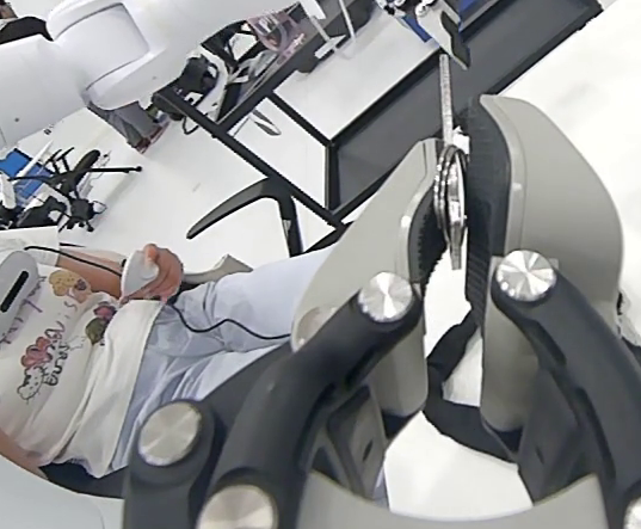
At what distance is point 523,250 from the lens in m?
0.09

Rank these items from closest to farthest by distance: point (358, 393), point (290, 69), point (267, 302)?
point (358, 393) → point (267, 302) → point (290, 69)

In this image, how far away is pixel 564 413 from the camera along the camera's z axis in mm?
78

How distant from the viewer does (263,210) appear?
2715 millimetres

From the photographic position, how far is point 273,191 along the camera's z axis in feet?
3.90

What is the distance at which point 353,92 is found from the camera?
2.78 m

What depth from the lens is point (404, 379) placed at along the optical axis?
0.09 m

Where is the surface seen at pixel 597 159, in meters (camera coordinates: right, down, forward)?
(0.284, -0.103, 0.558)

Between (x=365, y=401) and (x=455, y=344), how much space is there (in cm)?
50.4

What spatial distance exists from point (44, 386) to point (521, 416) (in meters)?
0.98

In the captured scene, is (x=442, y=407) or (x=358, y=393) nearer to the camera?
(x=358, y=393)

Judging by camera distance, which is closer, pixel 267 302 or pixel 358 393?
pixel 358 393

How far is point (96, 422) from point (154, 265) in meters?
0.26

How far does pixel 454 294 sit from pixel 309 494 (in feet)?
1.89

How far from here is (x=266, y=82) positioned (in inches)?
46.30

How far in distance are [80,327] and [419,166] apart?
0.98 m

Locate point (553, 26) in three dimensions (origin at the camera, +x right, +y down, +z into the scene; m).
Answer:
(0.475, -0.497, 1.095)

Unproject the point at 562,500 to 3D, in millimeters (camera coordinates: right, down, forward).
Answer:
(26, 27, 65)

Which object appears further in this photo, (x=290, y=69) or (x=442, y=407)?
(x=290, y=69)

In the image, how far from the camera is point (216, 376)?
3.132ft

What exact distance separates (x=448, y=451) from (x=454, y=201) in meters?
0.47

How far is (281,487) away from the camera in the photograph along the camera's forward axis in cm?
7.1

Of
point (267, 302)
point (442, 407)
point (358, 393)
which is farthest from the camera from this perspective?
point (267, 302)
